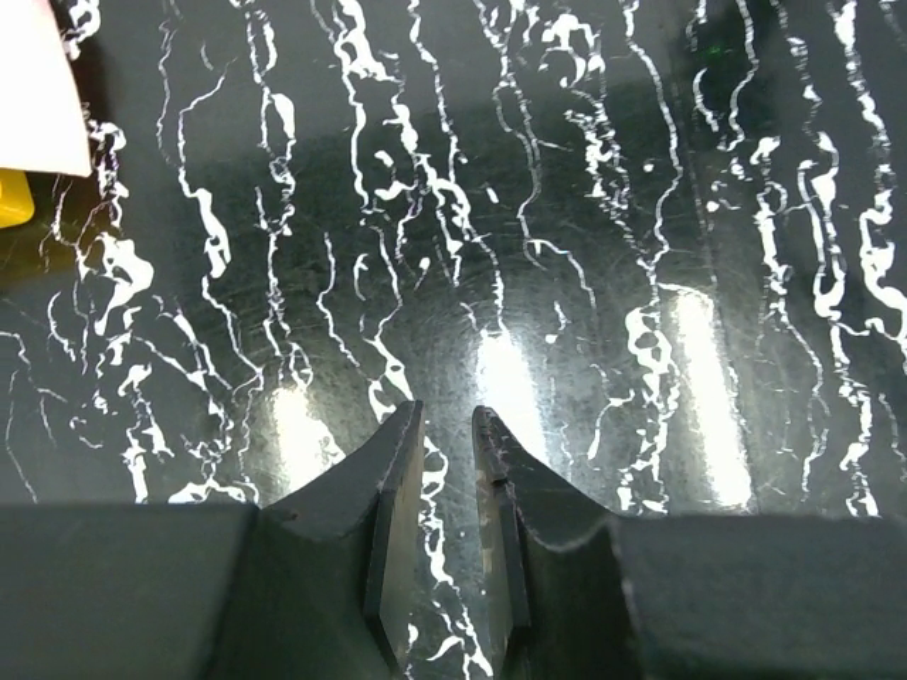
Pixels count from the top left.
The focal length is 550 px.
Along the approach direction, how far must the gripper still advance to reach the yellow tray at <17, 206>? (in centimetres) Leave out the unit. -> 16.6
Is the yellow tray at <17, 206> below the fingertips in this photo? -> no
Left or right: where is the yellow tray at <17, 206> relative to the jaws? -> left
